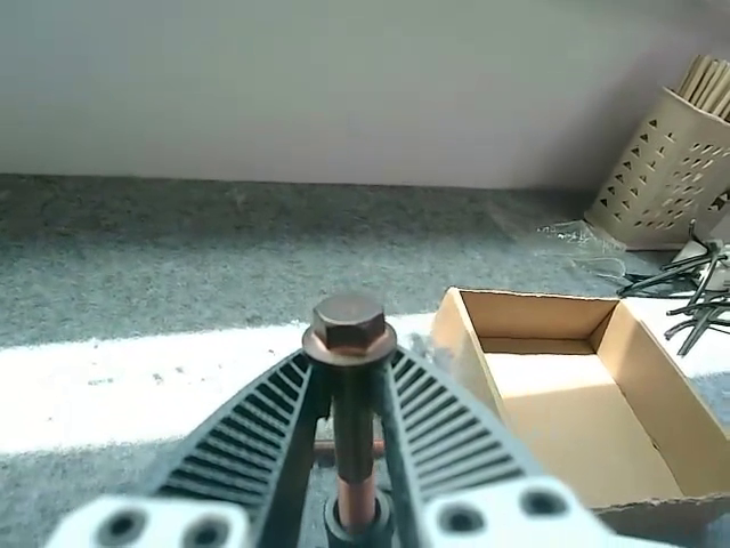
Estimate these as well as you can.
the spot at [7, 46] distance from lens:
0.35 m
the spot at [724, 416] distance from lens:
0.41 m
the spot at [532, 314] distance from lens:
0.39 m
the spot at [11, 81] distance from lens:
0.37 m
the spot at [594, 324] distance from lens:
0.41 m
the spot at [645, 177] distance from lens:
0.53 m
